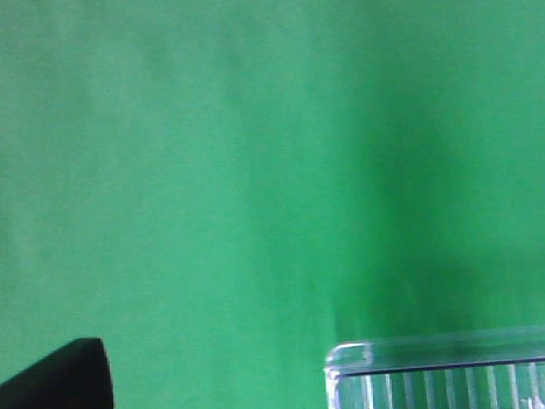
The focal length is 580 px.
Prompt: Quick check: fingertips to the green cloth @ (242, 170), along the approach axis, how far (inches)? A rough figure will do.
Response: about 8 in

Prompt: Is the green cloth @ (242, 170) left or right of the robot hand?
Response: left

